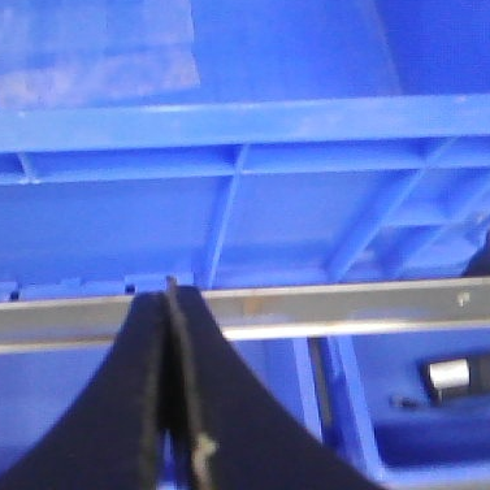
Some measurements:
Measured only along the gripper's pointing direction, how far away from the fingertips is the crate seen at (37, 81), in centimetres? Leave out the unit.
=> 27.5
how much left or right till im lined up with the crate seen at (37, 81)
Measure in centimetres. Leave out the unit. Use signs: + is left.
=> +7.3
